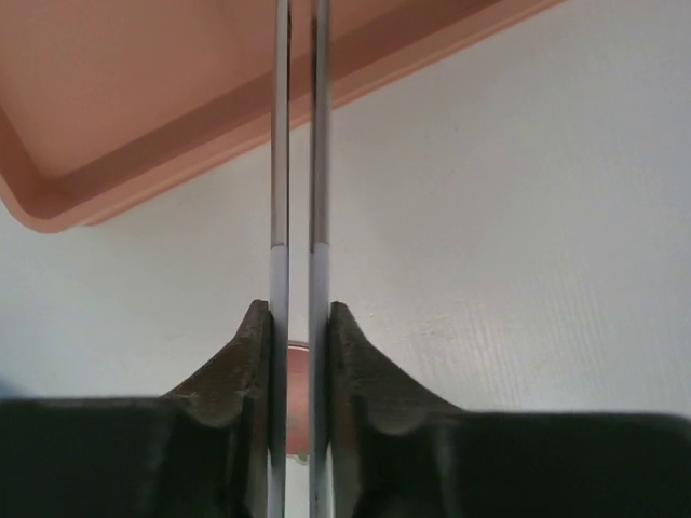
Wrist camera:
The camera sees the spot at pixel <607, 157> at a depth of twenty-three centimetres.
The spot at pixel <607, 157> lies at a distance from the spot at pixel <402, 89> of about ten centimetres.
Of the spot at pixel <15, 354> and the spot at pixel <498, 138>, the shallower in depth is the spot at pixel <498, 138>.
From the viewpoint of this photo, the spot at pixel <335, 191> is twenty-three centimetres away.
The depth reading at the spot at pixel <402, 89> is twenty-two centimetres.
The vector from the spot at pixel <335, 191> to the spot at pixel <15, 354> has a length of twenty-three centimetres.
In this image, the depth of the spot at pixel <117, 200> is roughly twenty centimetres.
